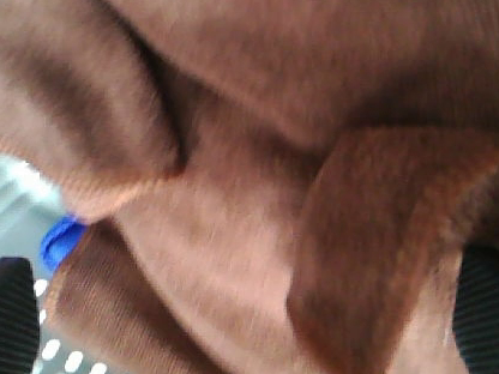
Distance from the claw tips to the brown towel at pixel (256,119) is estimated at 1.6 in.
